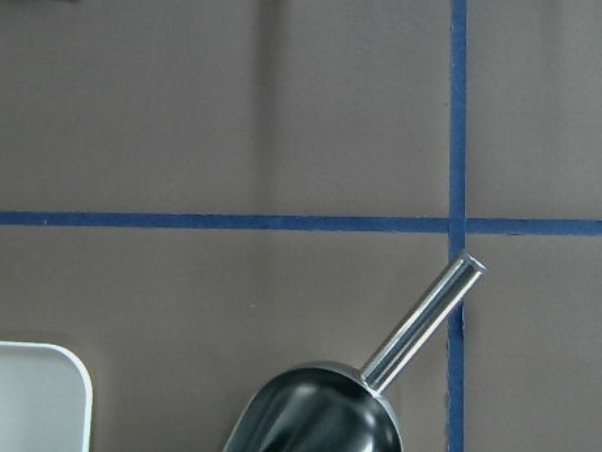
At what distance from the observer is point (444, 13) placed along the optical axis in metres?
0.404

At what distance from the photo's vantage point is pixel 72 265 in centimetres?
43.2

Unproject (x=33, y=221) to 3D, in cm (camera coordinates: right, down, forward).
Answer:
(-19.3, -0.3, 44.0)

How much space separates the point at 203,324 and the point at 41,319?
0.119 m

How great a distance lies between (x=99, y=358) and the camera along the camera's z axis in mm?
424

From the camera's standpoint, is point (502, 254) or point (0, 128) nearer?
point (502, 254)

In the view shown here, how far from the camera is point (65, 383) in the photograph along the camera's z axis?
0.422 meters

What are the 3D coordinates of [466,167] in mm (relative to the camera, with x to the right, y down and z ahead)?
(109, -38, 394)

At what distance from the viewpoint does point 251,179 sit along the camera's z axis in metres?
0.416

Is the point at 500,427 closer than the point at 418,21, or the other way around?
the point at 500,427

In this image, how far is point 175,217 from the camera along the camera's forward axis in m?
0.423

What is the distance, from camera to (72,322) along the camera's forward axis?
0.429 m

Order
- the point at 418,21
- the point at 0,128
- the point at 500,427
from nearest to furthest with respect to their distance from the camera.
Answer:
1. the point at 500,427
2. the point at 418,21
3. the point at 0,128

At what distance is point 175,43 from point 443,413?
1.024 ft

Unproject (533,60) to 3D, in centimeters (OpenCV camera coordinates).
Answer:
(15.3, -10.9, 39.2)

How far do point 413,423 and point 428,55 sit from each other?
0.795 ft

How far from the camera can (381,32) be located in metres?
0.409

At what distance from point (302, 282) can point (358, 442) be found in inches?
4.19

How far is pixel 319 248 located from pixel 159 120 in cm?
14.6

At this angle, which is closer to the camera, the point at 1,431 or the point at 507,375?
the point at 507,375

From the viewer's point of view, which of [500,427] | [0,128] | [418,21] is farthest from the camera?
[0,128]

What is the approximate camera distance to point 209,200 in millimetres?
420

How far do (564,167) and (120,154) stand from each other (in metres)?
0.302
